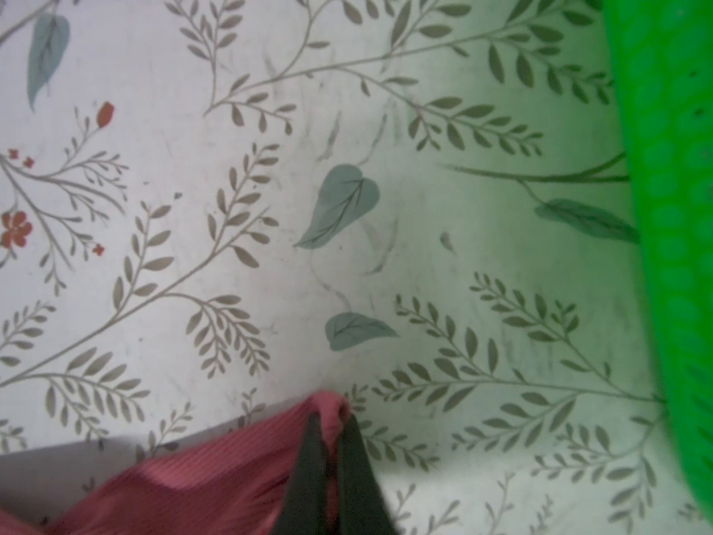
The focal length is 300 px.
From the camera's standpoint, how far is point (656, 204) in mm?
85

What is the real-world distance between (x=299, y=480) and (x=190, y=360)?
57 millimetres

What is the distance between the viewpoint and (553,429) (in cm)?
10.2

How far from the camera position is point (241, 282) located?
0.100m

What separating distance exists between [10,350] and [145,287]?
0.183 ft

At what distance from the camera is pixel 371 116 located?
0.101 metres

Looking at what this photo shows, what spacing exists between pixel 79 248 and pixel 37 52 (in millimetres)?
69

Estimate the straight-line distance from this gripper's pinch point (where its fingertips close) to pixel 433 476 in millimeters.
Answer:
36

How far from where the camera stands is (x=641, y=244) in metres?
0.094

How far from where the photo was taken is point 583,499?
0.102 meters

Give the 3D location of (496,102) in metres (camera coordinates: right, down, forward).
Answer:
(0.045, -0.050, 0.101)

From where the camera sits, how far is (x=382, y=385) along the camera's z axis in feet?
0.331

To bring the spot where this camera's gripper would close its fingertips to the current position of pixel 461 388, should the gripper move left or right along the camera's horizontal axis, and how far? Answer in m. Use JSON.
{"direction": "right", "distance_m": 0.042}

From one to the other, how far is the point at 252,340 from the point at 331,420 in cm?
3.6

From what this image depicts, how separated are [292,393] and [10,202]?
122 millimetres

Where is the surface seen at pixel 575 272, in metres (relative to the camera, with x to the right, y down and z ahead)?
(0.069, 0.001, 0.102)

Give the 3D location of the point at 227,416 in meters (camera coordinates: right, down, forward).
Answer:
(-0.045, 0.048, 0.100)

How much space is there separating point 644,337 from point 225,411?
0.137 metres

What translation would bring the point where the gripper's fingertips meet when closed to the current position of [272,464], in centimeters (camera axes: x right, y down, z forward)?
(-2.1, 1.3, 0.4)

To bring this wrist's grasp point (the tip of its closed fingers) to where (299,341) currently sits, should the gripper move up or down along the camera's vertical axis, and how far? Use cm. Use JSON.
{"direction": "up", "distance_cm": 2.6}

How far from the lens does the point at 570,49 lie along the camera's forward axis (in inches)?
4.00

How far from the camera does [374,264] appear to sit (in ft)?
0.331
